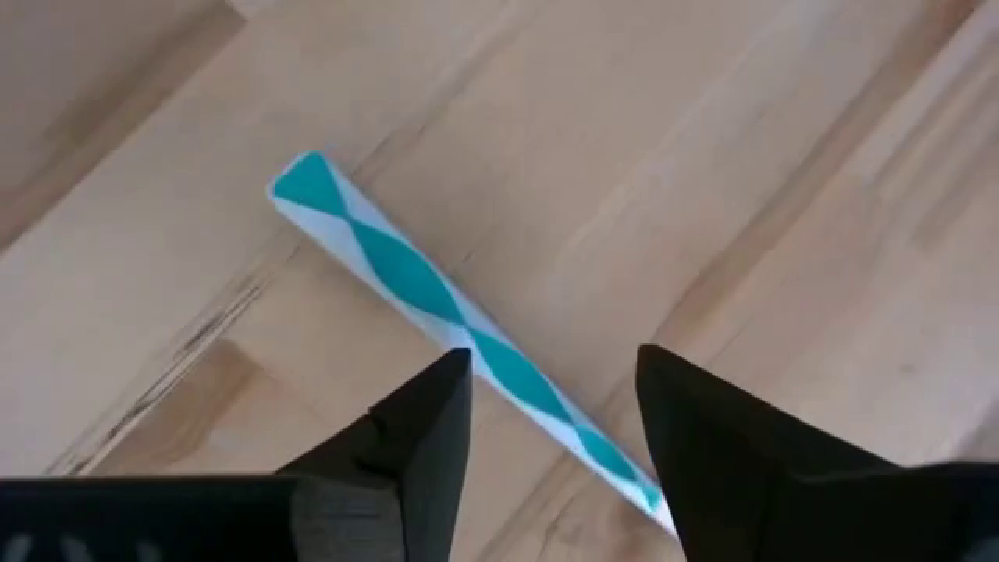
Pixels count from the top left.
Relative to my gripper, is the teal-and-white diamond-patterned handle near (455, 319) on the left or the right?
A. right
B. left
B
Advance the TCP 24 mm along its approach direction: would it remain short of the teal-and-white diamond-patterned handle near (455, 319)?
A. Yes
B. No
B
